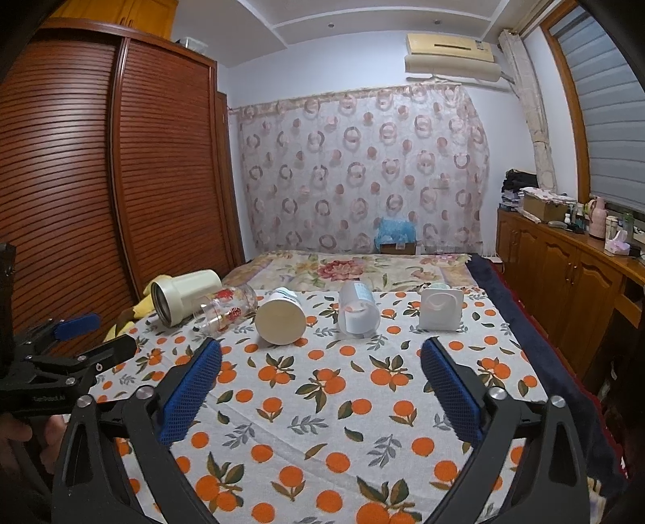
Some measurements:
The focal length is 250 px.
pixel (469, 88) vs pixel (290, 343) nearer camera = pixel (290, 343)
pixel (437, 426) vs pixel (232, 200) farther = pixel (232, 200)
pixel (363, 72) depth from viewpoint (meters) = 1.7
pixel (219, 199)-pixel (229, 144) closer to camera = pixel (219, 199)
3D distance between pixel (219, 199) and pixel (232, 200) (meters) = 0.9
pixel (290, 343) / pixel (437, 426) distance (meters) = 0.2
